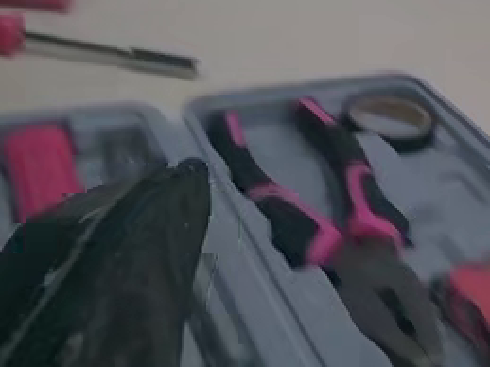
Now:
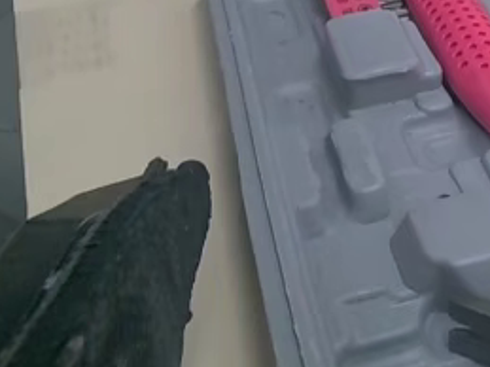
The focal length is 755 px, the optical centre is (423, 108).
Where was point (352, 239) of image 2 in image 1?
out of view
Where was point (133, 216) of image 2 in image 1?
on the gripper
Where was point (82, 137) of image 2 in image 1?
out of view
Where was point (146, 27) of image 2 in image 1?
out of view
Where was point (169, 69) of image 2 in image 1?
out of view
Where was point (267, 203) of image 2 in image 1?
out of view
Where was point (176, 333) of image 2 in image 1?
on the gripper
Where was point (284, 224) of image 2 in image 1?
out of view
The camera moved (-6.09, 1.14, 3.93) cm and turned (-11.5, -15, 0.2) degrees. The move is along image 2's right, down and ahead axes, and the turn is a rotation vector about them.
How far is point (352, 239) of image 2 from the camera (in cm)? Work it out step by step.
Same point in image 1: out of view, so can't triangulate
Depth by eye ≈ 16.8 cm
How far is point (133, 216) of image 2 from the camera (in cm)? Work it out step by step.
Same point in image 1: it moves with the camera, so can't triangulate
Depth by eye ≈ 7.7 cm
